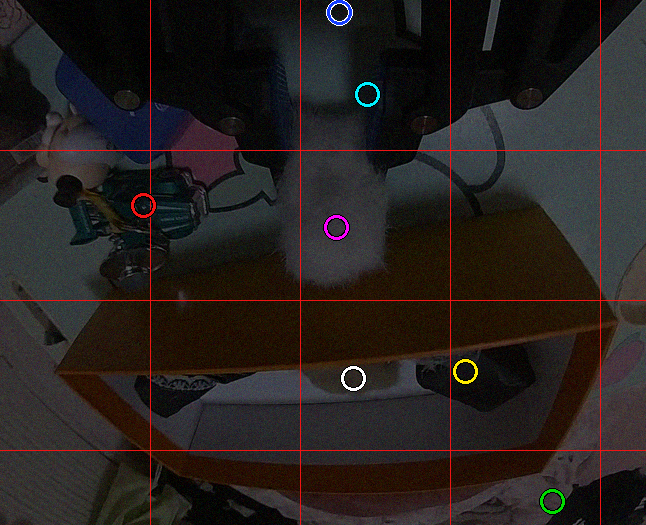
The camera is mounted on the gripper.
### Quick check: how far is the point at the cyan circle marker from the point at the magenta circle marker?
~0.049 metres

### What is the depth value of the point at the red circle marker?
~0.123 metres

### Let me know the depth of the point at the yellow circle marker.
~0.139 metres

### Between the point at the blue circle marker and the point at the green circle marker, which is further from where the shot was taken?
the point at the green circle marker

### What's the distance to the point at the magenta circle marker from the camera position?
~0.103 metres

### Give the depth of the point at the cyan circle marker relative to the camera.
~0.109 metres

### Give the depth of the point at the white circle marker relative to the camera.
~0.154 metres

